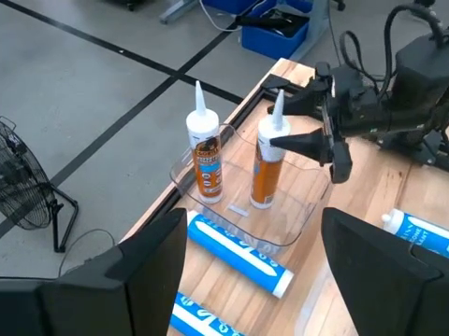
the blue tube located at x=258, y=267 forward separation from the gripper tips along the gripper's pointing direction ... 32.4 cm
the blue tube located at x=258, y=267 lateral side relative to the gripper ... right
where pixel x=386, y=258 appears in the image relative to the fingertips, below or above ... below
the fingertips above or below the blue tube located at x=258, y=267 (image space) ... above
